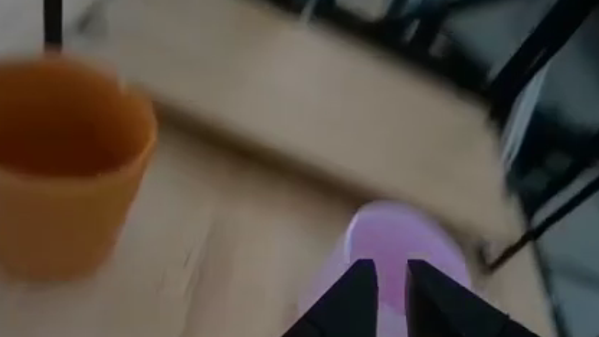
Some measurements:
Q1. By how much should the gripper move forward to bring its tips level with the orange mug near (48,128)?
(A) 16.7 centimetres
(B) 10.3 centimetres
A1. A

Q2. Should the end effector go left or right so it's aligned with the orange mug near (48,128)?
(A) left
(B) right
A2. A

